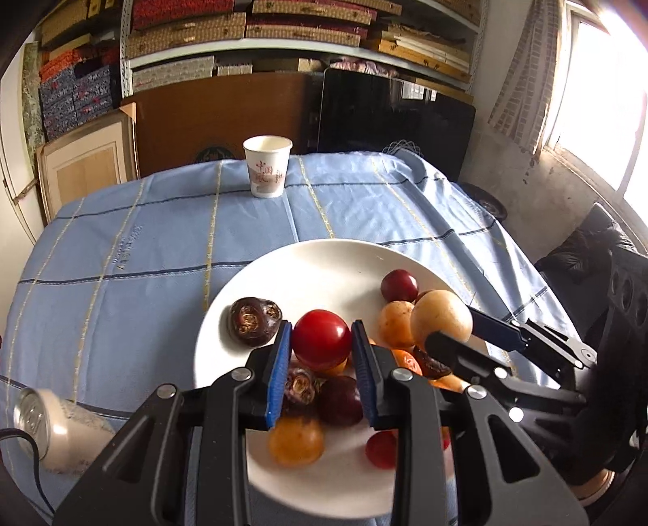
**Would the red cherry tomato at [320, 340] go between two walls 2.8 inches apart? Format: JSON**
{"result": true}

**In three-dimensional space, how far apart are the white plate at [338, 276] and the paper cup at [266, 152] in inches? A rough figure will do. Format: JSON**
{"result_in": 8}

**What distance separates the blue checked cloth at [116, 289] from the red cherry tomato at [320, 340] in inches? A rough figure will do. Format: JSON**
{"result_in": 10}

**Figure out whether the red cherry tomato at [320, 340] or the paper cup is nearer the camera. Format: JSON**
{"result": "red cherry tomato"}

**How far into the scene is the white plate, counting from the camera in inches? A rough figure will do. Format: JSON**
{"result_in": 10}

